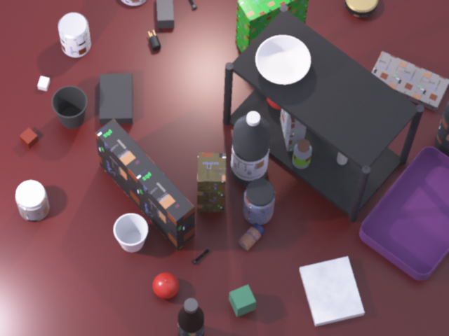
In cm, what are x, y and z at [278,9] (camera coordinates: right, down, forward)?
(13.0, -38.4, 358.0)

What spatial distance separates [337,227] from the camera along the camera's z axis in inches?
140.99

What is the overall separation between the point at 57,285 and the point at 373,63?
0.979 m

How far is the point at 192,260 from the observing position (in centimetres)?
352.9

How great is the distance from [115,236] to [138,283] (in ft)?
0.432

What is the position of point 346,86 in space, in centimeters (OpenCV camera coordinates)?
(28.0, -18.7, 338.5)

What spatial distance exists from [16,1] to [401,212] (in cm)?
112.3

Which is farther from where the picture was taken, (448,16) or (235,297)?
(448,16)

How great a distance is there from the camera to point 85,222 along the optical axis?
3.573 meters

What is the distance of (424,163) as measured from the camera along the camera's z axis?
3.647m

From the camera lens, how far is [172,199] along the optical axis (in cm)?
339.0

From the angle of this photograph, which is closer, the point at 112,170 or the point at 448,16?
the point at 112,170

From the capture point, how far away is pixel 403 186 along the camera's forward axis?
3.622 metres

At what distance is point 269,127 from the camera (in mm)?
3417

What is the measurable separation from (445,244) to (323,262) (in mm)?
300

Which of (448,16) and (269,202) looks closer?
(269,202)

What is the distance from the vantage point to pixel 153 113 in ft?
12.108
